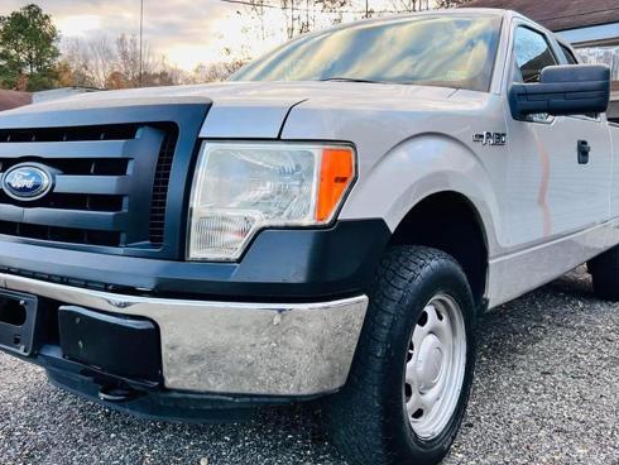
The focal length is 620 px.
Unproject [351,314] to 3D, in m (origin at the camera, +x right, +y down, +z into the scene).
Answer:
(0.13, 0.25, 1.88)

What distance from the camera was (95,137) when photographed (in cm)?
209

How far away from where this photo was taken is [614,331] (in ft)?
14.3

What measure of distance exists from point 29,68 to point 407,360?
157ft

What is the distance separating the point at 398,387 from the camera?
2064 millimetres

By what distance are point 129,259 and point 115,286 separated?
0.29 ft

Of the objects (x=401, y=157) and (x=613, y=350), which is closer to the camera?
(x=401, y=157)

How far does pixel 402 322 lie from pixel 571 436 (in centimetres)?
117

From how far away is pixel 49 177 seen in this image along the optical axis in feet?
7.03

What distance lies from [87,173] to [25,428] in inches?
56.2

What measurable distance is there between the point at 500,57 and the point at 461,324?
1.40 m

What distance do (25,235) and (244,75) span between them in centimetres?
187

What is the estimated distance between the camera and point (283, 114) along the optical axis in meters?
1.86

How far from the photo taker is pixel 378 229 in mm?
1952

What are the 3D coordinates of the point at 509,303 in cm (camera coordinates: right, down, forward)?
(165, 59, 515)

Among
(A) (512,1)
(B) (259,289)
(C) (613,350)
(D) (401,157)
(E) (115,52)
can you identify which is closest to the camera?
(B) (259,289)

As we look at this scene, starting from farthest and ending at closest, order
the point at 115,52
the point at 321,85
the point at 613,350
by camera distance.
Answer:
the point at 115,52, the point at 613,350, the point at 321,85

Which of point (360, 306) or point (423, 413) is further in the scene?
point (423, 413)

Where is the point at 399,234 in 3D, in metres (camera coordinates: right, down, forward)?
(0.35, 0.01, 2.45)

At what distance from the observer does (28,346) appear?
2.08m

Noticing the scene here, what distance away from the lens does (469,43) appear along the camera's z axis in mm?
3155

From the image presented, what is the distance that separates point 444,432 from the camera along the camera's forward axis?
2.39m

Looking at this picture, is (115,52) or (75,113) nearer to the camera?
(75,113)
